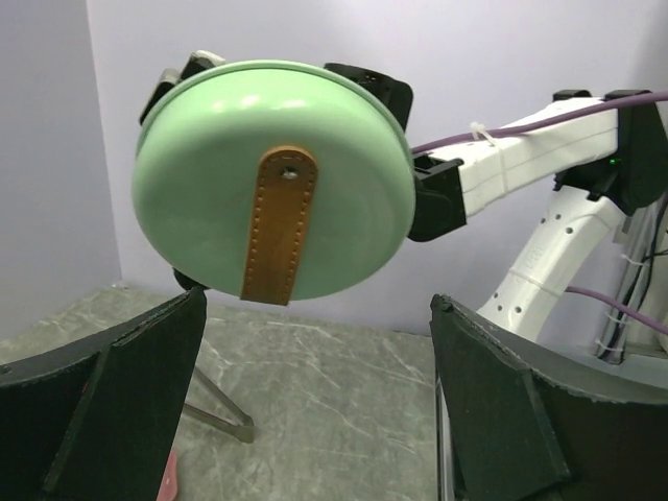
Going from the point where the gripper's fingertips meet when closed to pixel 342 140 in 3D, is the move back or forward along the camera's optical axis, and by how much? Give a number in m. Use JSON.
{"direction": "back", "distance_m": 0.022}

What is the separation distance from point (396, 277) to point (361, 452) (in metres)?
0.365

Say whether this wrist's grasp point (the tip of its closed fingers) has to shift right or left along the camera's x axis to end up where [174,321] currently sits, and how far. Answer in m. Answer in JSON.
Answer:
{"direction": "left", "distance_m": 0.041}

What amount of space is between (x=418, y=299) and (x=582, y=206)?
0.415 metres

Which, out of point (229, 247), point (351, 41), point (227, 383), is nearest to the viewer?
point (229, 247)

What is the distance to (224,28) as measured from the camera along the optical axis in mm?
707

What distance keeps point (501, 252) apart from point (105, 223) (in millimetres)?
805

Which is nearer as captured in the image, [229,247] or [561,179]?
[229,247]

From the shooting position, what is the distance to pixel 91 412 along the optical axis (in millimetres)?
81

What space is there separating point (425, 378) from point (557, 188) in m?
0.349

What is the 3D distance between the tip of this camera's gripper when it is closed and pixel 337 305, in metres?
0.693

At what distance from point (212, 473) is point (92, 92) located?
727 mm

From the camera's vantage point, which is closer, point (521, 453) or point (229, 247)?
point (521, 453)

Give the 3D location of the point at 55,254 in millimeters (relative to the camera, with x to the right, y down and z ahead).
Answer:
(-519, 2, 759)

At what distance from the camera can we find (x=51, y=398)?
69 millimetres

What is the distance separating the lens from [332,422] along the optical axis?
0.544 m

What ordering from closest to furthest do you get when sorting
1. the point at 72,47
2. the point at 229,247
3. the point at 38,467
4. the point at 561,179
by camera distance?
the point at 38,467
the point at 229,247
the point at 561,179
the point at 72,47

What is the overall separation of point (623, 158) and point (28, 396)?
0.477 meters

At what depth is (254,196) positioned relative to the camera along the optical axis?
13.2 centimetres

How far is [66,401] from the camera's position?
0.073m

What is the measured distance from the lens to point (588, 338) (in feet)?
2.497

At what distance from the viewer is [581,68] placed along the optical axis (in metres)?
0.619

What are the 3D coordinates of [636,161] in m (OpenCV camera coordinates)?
(0.291, -0.088, 0.388)

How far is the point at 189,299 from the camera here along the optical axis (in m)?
0.137

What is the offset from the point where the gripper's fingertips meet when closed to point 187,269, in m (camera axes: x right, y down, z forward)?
(-0.052, -0.011, 0.015)

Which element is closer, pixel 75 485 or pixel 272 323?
pixel 75 485

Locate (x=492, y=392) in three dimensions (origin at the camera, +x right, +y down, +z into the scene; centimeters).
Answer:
(3.6, 3.2, 9.2)
